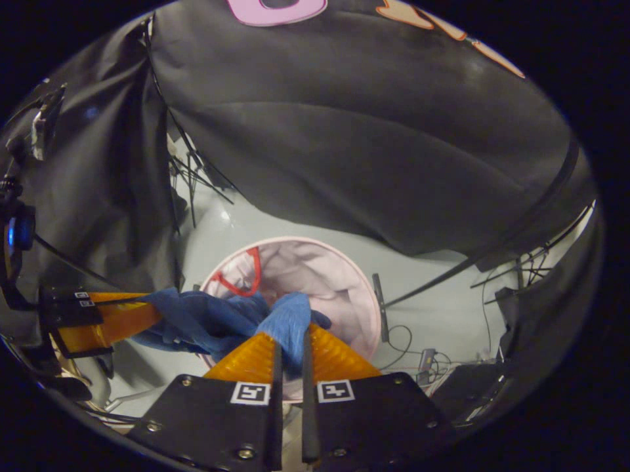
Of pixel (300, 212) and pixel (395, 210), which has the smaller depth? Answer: Pixel (395, 210)
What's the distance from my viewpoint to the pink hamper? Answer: About 306 millimetres
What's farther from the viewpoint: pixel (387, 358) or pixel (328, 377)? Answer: Pixel (387, 358)
